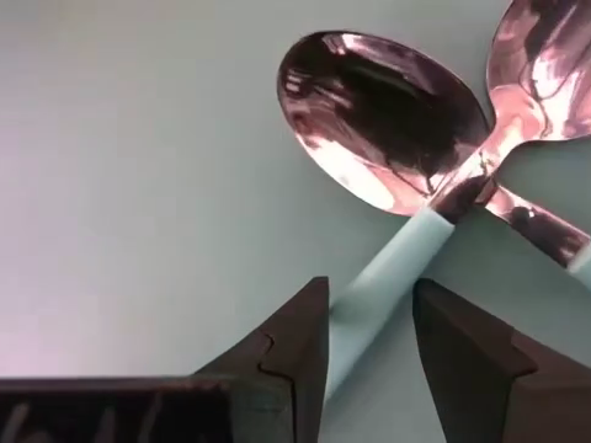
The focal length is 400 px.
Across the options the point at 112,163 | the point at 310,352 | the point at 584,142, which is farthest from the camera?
the point at 112,163

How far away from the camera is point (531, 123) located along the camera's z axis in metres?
0.106

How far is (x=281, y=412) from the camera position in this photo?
52mm

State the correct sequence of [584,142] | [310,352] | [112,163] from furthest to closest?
[112,163], [584,142], [310,352]

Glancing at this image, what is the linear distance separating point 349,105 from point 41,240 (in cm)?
12.8

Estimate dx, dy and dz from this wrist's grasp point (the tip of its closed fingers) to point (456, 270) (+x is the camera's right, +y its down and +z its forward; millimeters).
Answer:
(29, -5, 13)

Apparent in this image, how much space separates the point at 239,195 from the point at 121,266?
0.183ft

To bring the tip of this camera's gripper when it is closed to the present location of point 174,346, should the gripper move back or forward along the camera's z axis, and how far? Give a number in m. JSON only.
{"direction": "forward", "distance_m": 0.042}

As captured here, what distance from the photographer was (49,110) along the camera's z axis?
0.153 m

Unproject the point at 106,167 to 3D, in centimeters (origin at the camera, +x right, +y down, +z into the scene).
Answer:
(-6.7, -1.9, 15.1)

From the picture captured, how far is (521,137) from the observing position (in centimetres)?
10.7

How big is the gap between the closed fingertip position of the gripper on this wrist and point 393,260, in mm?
12

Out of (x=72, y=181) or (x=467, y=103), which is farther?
(x=72, y=181)

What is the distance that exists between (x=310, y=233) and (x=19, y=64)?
12.1 cm

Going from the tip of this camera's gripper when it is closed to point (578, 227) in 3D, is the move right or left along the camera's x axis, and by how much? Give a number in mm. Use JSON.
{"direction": "right", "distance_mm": 61}

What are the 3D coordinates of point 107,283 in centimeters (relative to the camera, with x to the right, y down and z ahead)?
(-7.0, 2.4, 15.8)

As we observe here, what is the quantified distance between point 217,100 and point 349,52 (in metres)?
0.046

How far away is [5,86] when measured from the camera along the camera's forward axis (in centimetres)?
15.5

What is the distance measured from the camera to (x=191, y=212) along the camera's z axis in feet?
0.470

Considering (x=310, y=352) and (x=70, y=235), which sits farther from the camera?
(x=70, y=235)

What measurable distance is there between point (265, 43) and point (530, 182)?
0.091m

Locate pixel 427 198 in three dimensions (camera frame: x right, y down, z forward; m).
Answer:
(0.039, -0.007, 0.114)

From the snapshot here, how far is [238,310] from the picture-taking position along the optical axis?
0.141 m

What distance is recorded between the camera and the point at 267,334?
73mm

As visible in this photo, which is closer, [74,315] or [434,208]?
[434,208]

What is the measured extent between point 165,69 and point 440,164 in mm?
93

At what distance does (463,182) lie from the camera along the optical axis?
10.9cm
